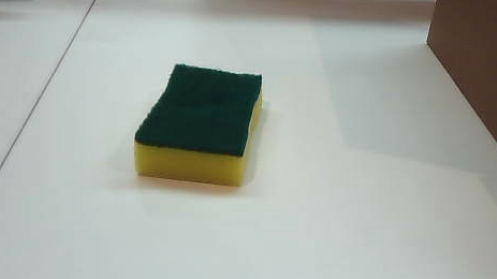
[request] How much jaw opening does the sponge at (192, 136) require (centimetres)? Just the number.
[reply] 7.0
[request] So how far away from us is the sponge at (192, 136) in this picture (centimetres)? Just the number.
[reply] 31.4
